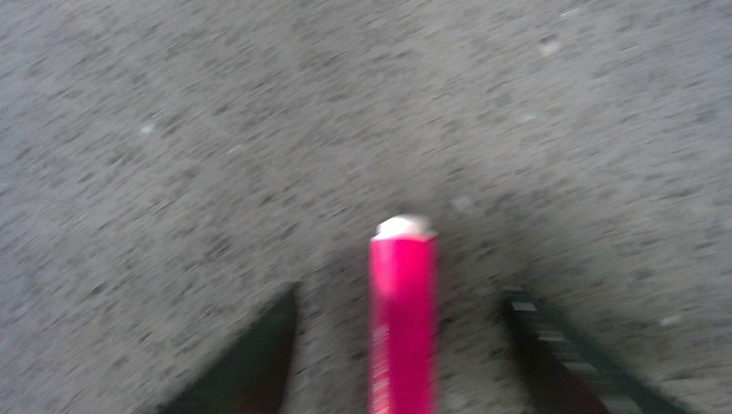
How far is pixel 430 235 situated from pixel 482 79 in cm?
6.1

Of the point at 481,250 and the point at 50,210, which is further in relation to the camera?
the point at 50,210

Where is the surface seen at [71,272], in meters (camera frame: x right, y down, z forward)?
(-0.124, 0.021, 0.112)

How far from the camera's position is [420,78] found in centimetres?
10.2

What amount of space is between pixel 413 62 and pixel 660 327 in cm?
12.5

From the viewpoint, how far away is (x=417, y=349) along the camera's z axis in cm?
8.1

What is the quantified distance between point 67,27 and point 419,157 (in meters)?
0.175

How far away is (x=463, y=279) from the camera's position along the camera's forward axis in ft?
0.313

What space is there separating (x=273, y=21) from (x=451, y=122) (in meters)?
0.085

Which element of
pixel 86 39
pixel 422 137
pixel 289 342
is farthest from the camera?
pixel 86 39

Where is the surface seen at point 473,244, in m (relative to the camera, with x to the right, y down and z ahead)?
(0.041, 0.007, 0.096)

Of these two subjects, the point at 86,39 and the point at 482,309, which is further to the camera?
the point at 86,39

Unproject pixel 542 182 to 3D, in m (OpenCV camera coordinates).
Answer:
(0.064, -0.015, 0.093)

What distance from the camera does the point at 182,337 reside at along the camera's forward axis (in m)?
0.105

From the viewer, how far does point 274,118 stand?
108 mm

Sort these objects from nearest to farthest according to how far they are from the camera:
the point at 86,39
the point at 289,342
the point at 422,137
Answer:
the point at 289,342
the point at 422,137
the point at 86,39

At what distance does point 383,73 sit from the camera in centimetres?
10.4

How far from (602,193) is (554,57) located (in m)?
0.052

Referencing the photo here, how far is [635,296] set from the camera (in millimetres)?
87

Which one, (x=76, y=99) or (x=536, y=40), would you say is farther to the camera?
(x=76, y=99)

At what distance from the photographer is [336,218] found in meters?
0.103

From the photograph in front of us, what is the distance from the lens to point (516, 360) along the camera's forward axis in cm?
8.1

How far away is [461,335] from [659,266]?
6.8 cm
